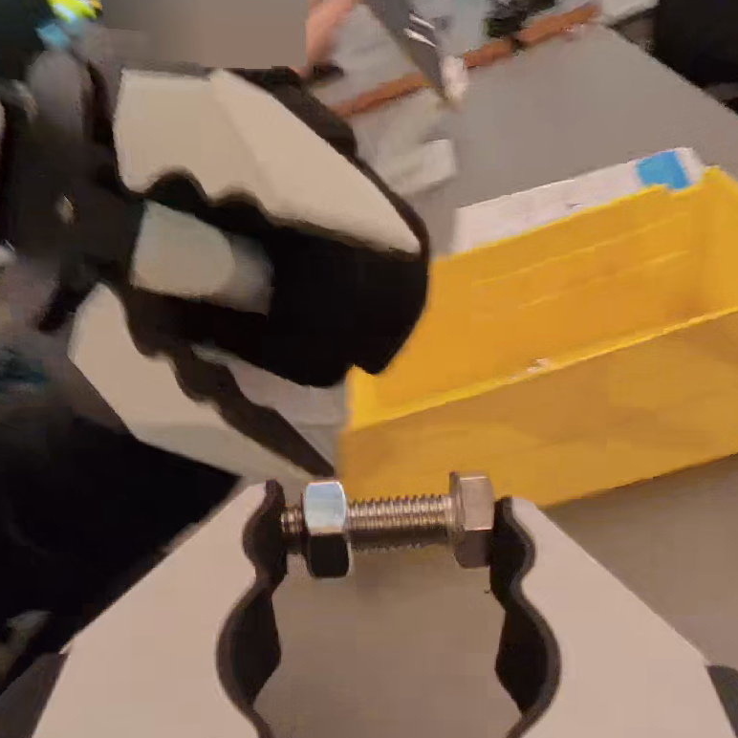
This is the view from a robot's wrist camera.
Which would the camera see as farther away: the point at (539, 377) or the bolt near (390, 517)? The point at (539, 377)
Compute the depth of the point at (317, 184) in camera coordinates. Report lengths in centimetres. Approximately 16.2 centimeters
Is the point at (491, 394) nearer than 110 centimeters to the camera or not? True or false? True
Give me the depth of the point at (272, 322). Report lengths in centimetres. Approximately 25.1 centimeters
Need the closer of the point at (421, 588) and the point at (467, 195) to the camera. The point at (421, 588)
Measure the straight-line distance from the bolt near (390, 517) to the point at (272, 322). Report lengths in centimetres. Approximately 13.1 centimeters
